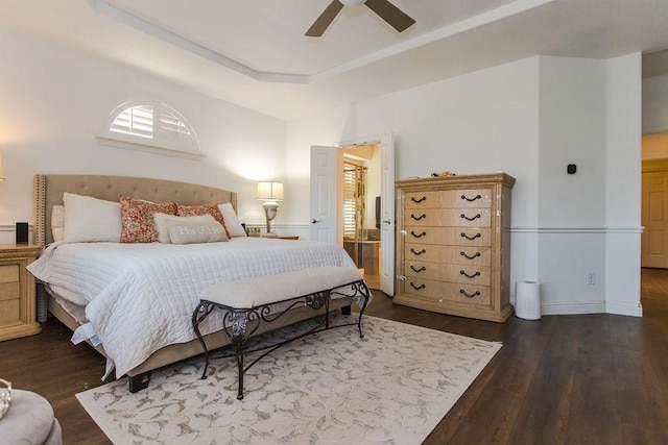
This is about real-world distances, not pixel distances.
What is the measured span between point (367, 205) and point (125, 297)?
220 inches

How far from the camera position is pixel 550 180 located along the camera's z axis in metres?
3.52

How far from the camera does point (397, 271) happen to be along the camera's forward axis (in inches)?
157

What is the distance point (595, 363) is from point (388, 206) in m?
2.57

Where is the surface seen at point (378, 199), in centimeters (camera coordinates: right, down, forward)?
(89, -46, 690)

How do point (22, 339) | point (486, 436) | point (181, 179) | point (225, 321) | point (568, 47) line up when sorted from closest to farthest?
1. point (486, 436)
2. point (225, 321)
3. point (22, 339)
4. point (568, 47)
5. point (181, 179)

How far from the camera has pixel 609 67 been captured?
3520 mm

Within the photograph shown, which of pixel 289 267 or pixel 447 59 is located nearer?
pixel 289 267

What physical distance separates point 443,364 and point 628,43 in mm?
3424

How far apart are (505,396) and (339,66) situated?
11.5 ft

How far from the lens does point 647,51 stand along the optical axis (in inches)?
132

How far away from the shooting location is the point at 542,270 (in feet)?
11.5

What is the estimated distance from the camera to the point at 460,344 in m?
2.62

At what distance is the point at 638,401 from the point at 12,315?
418 cm

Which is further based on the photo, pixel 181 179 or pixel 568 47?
pixel 181 179

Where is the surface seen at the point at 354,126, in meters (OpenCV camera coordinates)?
(0.29, -1.37, 4.88)

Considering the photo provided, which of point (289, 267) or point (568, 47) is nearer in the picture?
point (289, 267)

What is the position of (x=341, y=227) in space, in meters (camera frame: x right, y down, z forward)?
(0.12, 0.08, 5.07)

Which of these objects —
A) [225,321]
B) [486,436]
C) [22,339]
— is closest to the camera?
[486,436]

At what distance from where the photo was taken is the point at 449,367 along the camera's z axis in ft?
7.25

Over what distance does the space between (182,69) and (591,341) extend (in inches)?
182

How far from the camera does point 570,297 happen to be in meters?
3.54

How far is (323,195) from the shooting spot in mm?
4914
